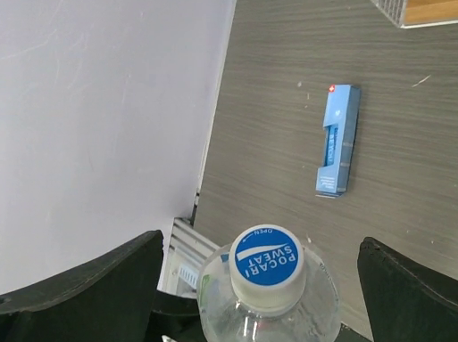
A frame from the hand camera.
Imagine sliding the bottle at (268, 296) to where the small blue box at (344, 99) is: how far left/right, up/down and forward/back does it go, by the camera's axes? Right: 11.4 cm, then up: 18.9 cm, then forward: 36.1 cm.
Can you confirm whether the small blue box at (344, 99) is narrower than 2.5 cm? (Y/N) N.
